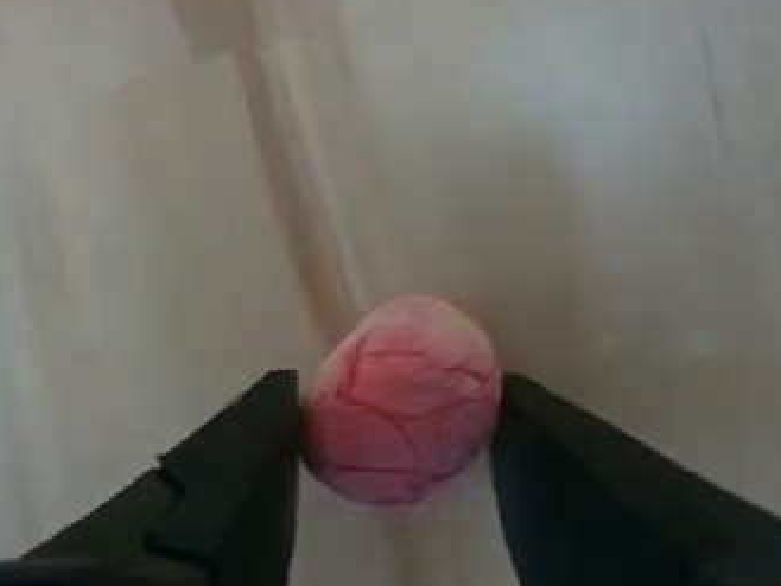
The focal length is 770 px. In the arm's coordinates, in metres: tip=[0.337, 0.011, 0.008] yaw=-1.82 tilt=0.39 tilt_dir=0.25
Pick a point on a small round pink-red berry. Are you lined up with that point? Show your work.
Small round pink-red berry: pixel (402, 399)
Spot straight below the gripper: (396, 403)
Offset right in the image ≈ 0.002 m
Offset up in the image ≈ 0.003 m
Image right, in the arm's axes = (cos(yaw), sin(yaw)) = (cos(-1.82), sin(-1.82)) = (-0.247, -0.969)
Image up, in the arm's axes = (-sin(yaw), cos(yaw)) = (0.969, -0.247)
Move = offset right × image right + offset up × image up = 0.002 × (-0.247, -0.969) + 0.003 × (0.969, -0.247) = (0.002, -0.003) m
New position = tip + move = (0.337, 0.011) + (0.002, -0.003) = (0.339, 0.008) m
Distance to move = √(0.002² + (-0.003)²) = 0.004 m
Lined up (within 0.02 m)? 0.004 < 0.02, so yes
